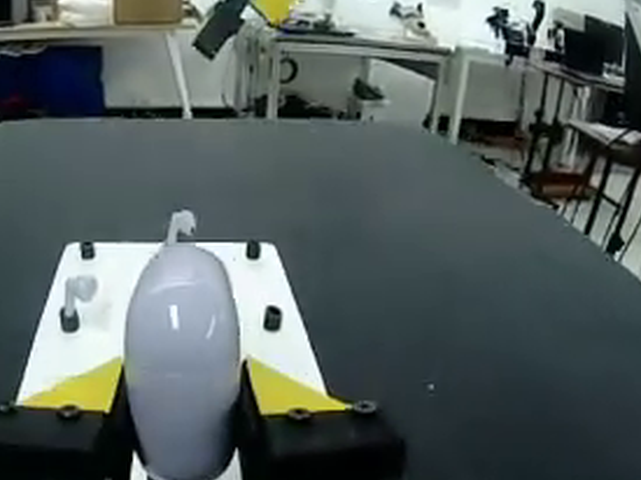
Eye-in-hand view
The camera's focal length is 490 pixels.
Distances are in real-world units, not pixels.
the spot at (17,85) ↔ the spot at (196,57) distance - 115.3 centimeters
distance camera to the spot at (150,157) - 53.3 centimeters
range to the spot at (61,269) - 30.7 centimeters
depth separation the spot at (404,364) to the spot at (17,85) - 193.1 centimeters
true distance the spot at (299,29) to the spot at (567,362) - 217.1 centimeters
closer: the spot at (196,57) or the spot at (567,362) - The spot at (567,362)
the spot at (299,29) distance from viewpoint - 217.9 centimeters
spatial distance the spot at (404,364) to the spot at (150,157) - 38.3 centimeters
